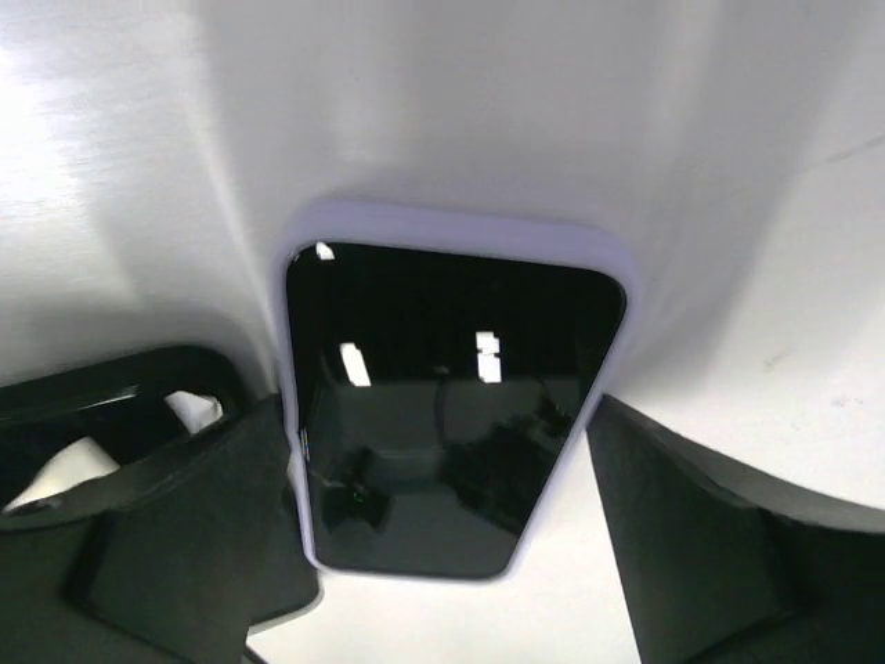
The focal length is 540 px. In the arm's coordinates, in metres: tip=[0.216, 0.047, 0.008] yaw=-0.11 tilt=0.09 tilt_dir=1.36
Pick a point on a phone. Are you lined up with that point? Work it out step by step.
Phone: at (450, 401)
Going straight down, the gripper lands at: (439, 403)
Error right in the image ≈ 0.002 m
Error up in the image ≈ 0.018 m
Image right, in the arm's axes = (cos(yaw), sin(yaw)) = (cos(-0.11), sin(-0.11)) = (0.994, -0.110)
Image up, in the arm's axes = (-sin(yaw), cos(yaw)) = (0.110, 0.994)
Move = error right · image right + error up · image up = 0.002 · (0.994, -0.110) + 0.018 · (0.110, 0.994) = (0.004, 0.018) m
Target = tip + move = (0.216, 0.047) + (0.004, 0.018) = (0.220, 0.065) m
Length of the move = √(0.004² + 0.018²) = 0.018 m
Lined up (within 0.02 m)? 0.018 < 0.02, so yes
